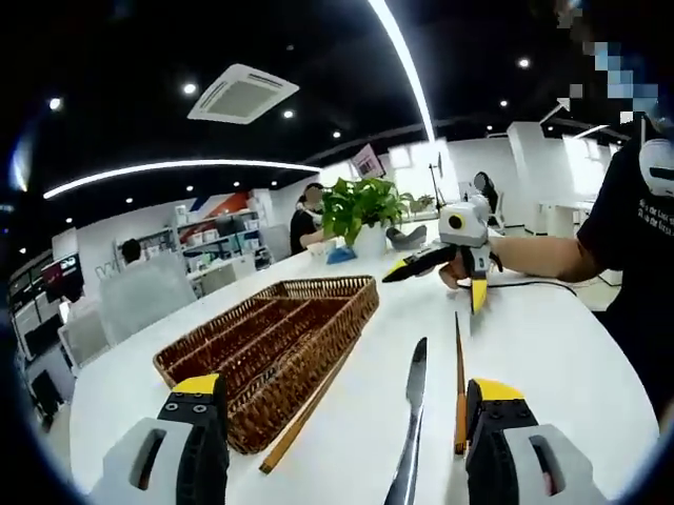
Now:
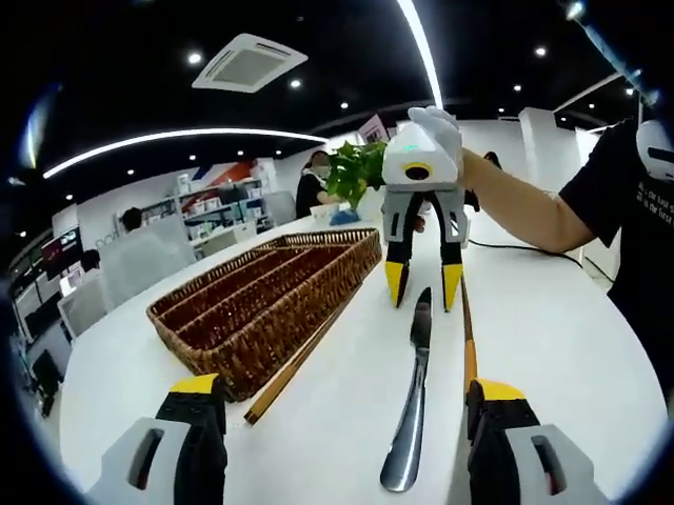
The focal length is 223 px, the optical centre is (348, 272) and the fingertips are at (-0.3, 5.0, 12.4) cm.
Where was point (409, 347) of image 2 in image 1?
[405, 402]
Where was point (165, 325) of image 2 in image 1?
[174, 379]
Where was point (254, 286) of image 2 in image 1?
[257, 344]
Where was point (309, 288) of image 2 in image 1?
[310, 352]
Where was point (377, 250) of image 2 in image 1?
[374, 298]
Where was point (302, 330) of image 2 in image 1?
[306, 388]
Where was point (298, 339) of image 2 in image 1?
[302, 396]
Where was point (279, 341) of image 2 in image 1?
[285, 400]
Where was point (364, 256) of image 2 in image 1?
[362, 307]
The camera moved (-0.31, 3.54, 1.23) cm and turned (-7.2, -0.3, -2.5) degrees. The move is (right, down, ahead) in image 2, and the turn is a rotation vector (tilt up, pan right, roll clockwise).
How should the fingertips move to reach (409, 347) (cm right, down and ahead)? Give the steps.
In image 1: (405, 402)
Lens distortion: too large to triangulate
Estimated depth ≈ 17.2 cm
Right of the camera ≈ 5.1 cm
Down from the camera ≈ 6.2 cm
From the fingertips = (right, down, depth) - fingertips = (5.1, 6.2, 17.2) - (-0.3, 5.0, 12.4) = (5.4, 1.2, 4.8) cm
Would the fingertips close on that exact spot? no
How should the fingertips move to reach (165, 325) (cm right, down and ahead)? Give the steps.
In image 1: (174, 379)
Lens distortion: too large to triangulate
Estimated depth ≈ 20.3 cm
Right of the camera ≈ -22.9 cm
Down from the camera ≈ 6.7 cm
From the fingertips = (right, down, depth) - fingertips = (-22.9, 6.7, 20.3) - (-0.3, 5.0, 12.4) = (-22.6, 1.7, 7.9) cm
Would the fingertips close on that exact spot? no
